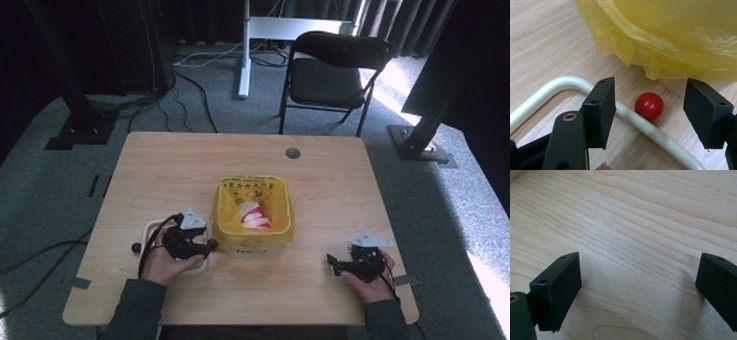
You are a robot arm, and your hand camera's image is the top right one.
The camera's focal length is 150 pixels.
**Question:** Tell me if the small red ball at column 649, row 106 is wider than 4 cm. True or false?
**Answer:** false

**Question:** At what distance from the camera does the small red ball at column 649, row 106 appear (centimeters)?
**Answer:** I'd estimate 12.4 cm.

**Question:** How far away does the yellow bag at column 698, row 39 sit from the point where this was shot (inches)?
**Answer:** It's about 2.6 in away.

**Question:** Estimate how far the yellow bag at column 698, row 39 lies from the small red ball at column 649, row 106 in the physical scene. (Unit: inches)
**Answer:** Around 2.8 in.

